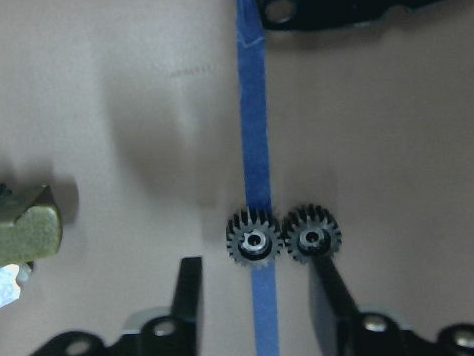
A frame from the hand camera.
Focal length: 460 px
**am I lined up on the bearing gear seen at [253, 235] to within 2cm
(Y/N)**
Y

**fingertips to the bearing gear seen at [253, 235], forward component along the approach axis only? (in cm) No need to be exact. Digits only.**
2

